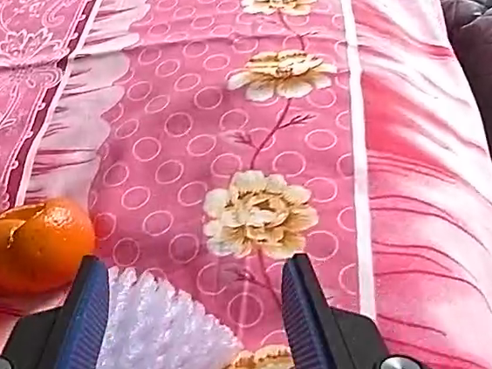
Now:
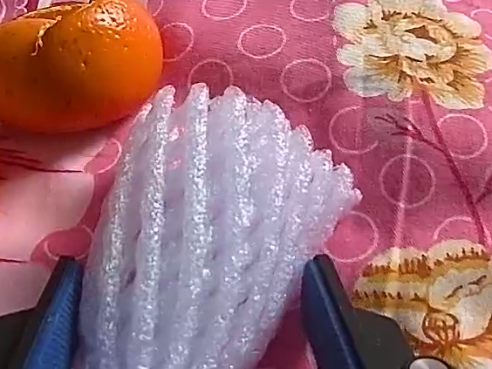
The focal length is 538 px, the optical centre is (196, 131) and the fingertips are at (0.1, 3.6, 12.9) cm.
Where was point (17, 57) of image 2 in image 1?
out of view
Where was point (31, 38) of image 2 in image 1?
[7, 235]
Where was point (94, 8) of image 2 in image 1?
[46, 213]
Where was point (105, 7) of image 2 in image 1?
[53, 212]
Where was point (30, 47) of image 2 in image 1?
[6, 241]
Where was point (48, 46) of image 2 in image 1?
[17, 241]
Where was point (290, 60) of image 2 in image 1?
[175, 235]
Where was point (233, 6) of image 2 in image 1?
[141, 198]
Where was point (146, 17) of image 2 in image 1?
[80, 215]
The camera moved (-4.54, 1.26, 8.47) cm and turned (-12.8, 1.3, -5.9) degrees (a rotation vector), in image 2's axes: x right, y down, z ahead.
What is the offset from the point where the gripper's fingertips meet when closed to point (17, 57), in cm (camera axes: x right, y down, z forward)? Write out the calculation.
Match in image 1: out of view, so can't triangulate
Depth by eye ≈ 14.6 cm
Right of the camera ≈ -5.1 cm
Down from the camera ≈ -2.1 cm
Offset = (right, down, depth) − fingertips = (-5.1, -2.1, 14.6) − (0.1, 3.6, 12.9) = (-5.2, -5.7, 1.7) cm
Between the fingers? no
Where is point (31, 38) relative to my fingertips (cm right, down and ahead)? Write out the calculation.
Match in image 1: (7, 235)
Lens distortion: too large to triangulate
Depth by eye ≈ 14.5 cm
Right of the camera ≈ -4.6 cm
Down from the camera ≈ -2.6 cm
Offset = (right, down, depth) − fingertips = (-4.6, -2.6, 14.5) − (0.1, 3.6, 12.9) = (-4.7, -6.2, 1.6) cm
Between the fingers? no
